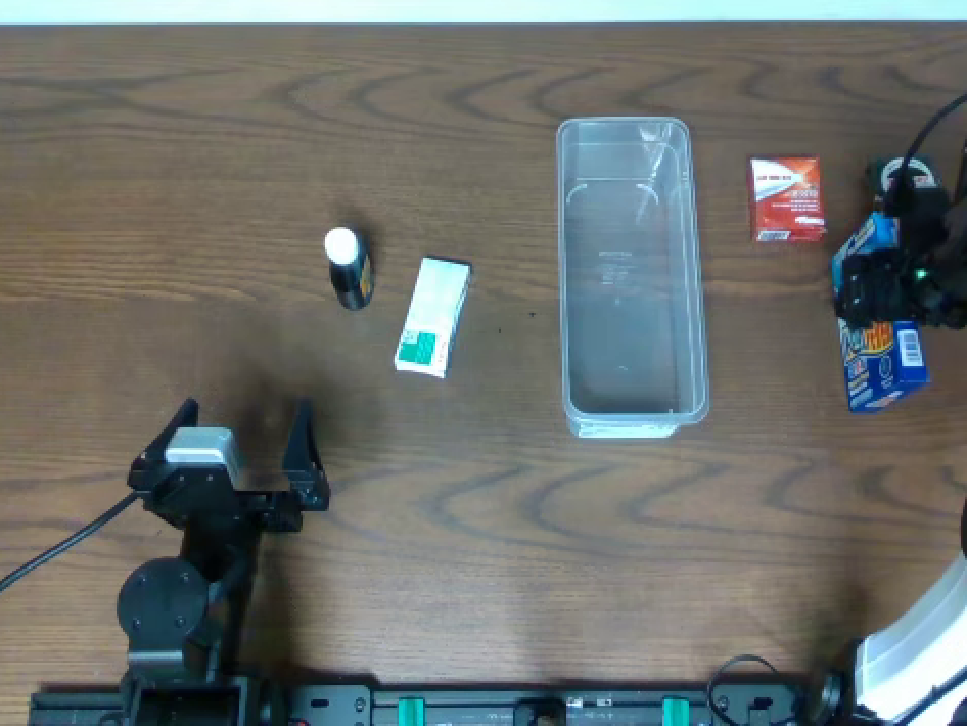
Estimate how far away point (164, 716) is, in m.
0.63
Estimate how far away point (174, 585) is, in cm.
59.7
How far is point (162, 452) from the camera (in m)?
0.71
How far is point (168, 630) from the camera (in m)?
0.58
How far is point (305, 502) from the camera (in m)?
0.73
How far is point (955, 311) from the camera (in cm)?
81.5
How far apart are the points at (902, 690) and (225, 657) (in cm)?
46.9
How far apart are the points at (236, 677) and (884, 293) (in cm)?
61.5
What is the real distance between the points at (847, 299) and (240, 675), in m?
0.60
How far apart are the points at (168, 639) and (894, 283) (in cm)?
65.0
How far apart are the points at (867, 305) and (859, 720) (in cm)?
36.0
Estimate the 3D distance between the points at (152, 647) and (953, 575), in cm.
50.3
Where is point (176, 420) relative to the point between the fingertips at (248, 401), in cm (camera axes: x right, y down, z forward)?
-5.1, 1.3, -2.3
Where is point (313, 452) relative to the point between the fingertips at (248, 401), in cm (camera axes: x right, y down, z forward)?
5.5, 4.1, -1.1
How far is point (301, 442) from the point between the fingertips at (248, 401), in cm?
7.5
